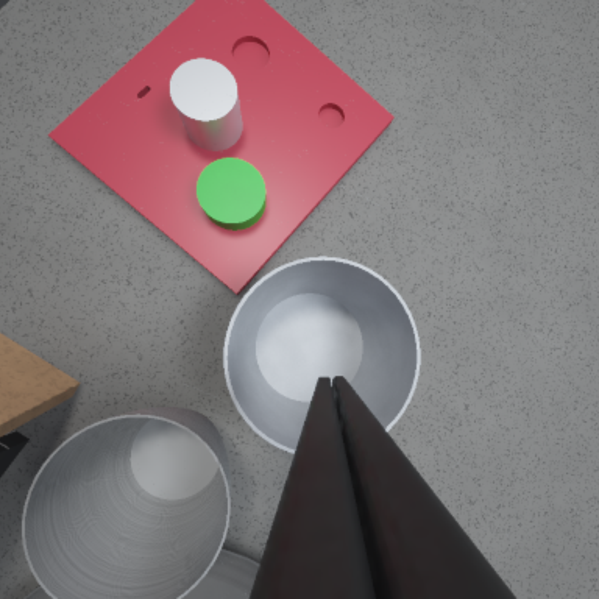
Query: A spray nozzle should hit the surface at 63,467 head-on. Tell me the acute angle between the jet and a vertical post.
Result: 83°
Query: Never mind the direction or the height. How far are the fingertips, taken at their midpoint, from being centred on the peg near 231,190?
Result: 138 millimeters
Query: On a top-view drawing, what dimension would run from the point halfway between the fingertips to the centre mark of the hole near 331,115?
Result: 203 millimeters
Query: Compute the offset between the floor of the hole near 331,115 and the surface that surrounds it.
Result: 7 millimeters
